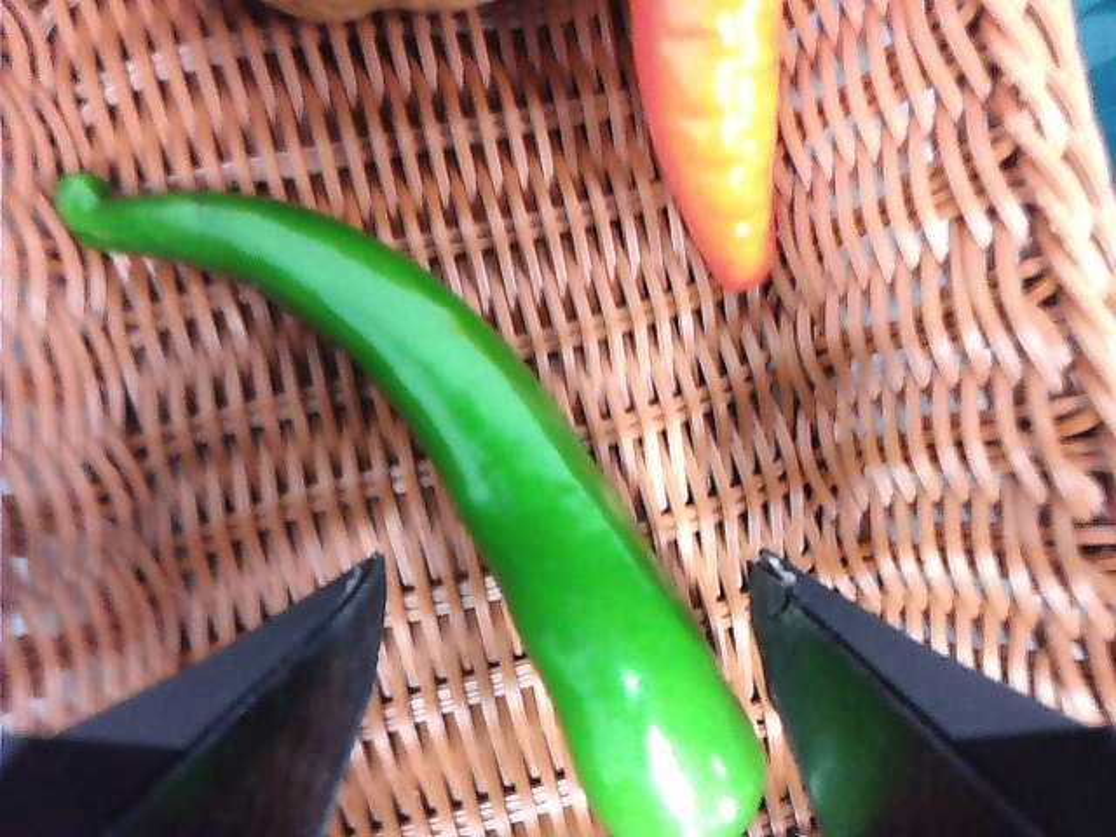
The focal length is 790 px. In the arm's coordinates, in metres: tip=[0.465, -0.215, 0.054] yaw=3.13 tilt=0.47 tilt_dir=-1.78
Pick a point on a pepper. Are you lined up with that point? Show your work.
Pepper: pixel (522, 497)
Going straight down, the gripper lands at: (570, 579)
Offset right in the picture ≈ -0.008 m
Offset up in the picture ≈ 0.014 m
Picture right, in the arm's axes = (cos(yaw), sin(yaw)) = (cos(3.13), sin(3.13)) = (-1.000, 0.012)
Picture up, in the arm's axes = (-sin(yaw), cos(yaw)) = (-0.012, -1.000)
Move = offset right × picture right + offset up × picture up = -0.008 × (-1.000, 0.012) + 0.014 × (-0.012, -1.000) = (0.008, -0.014) m
Goal = tip + move = (0.465, -0.215) + (0.008, -0.014) = (0.473, -0.229) m
Distance to move = √(0.008² + (-0.014)²) = 0.016 m
Lined up (within 0.02 m)? 0.016 < 0.02, so yes
